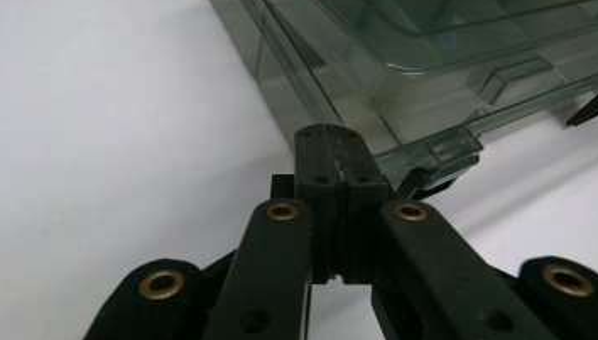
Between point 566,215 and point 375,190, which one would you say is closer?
point 375,190

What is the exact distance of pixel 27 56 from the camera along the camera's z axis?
140mm

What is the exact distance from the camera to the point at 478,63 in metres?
0.087

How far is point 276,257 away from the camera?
6.3cm

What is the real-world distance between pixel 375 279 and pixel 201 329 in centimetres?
3.9

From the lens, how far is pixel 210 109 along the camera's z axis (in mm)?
146

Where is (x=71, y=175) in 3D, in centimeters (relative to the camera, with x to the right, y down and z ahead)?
(-7.6, 0.2, 12.2)

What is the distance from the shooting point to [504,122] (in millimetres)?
130

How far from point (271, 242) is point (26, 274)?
0.277 feet

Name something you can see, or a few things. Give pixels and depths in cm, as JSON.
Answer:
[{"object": "dark latch", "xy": [595, 105], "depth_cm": 17.0}]

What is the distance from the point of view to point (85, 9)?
0.157m

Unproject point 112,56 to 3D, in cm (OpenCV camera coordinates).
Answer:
(-7.6, -4.6, 14.8)

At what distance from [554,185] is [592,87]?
0.149 ft

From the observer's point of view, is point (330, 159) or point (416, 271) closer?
point (416, 271)

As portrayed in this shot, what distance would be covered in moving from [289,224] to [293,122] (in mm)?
67

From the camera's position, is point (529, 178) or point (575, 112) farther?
point (575, 112)

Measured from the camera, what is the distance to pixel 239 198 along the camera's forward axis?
0.130 metres

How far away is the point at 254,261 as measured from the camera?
6.2cm
